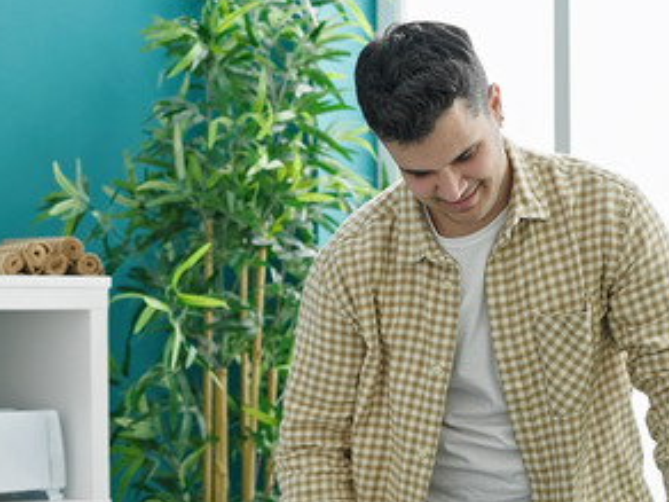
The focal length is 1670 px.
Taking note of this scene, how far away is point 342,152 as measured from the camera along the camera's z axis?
151 inches

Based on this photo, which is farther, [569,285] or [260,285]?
[260,285]

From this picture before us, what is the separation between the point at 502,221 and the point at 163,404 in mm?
1502

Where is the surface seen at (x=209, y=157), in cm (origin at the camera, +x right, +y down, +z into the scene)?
(-29, -22, 387)

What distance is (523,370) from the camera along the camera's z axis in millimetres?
2391

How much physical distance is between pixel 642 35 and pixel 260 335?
1109 mm

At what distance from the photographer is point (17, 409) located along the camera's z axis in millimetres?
3557

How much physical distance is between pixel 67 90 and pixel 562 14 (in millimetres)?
1193

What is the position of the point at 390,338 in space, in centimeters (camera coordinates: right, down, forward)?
(8, 13, 244)

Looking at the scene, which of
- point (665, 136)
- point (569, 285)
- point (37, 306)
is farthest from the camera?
point (665, 136)

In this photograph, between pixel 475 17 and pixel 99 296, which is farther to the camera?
pixel 475 17

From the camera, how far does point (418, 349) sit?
2.42 meters

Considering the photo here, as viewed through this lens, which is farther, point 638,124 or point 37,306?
point 638,124

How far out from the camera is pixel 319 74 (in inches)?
152

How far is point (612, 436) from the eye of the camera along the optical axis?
2.43 m

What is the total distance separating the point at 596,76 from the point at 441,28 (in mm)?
1755

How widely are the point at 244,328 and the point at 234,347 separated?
0.15 ft

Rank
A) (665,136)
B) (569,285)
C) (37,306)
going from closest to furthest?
1. (569,285)
2. (37,306)
3. (665,136)

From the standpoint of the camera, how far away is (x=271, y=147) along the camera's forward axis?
3774 mm

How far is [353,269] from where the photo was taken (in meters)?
2.49

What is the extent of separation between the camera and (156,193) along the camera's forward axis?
149 inches

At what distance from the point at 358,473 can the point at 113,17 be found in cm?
193

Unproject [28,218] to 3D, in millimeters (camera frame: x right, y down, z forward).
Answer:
(-715, -77, 3875)
